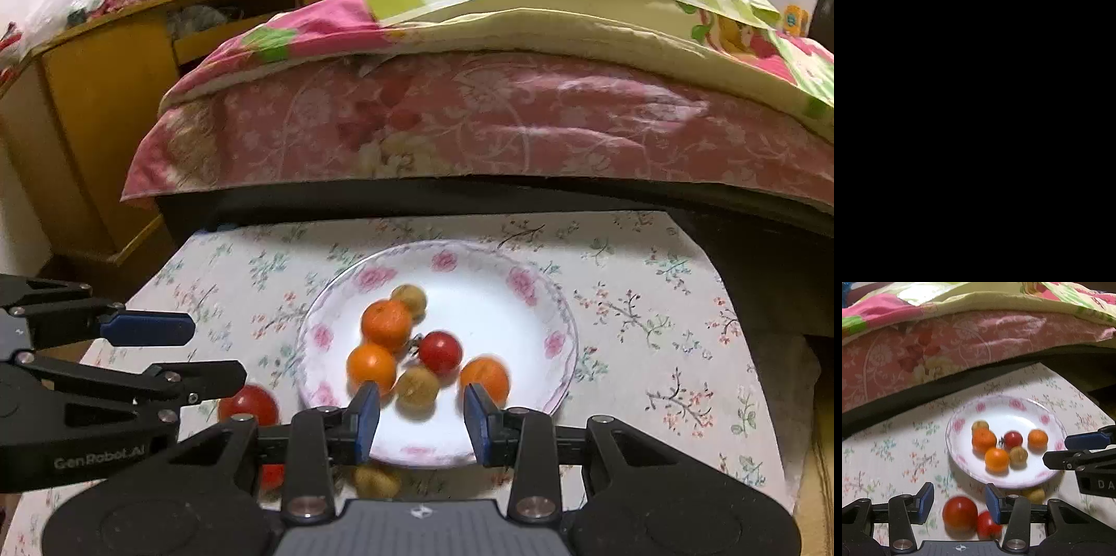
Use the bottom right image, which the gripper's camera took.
### Do you know how wide the big tomato at (959,513) is (centimeters)?
4cm.

### Need depth of the white floral plate at (1051,474) from the camera. [centimeters]
22cm.

### Checking: how far is the small yellowish fruit at (1034,493) from my camera right now (centimeters)?
22cm.

